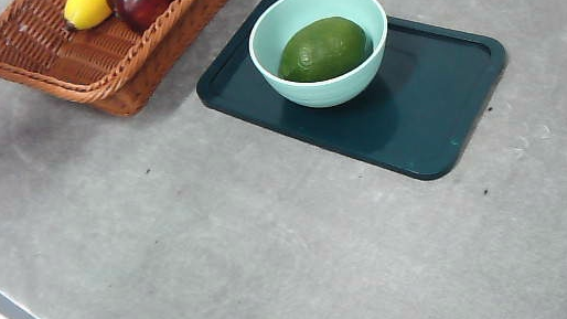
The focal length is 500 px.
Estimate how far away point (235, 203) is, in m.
0.429
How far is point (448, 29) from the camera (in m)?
0.481
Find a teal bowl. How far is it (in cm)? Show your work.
Position in the image: (268, 40)
Edge pixels: (250, 32), (382, 56)
Size in the image = √((382 - 250)² + (56 - 32)²) = 134 px
Physical size ≈ 11.7 cm
Depth = focal length × physical size / size in the image = 500 × 11.7 / 134 = 43.7 cm
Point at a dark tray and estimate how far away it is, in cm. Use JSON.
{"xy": [442, 104], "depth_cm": 44.4}
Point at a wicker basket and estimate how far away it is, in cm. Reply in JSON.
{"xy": [102, 64], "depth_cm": 52.7}
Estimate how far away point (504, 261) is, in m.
0.370
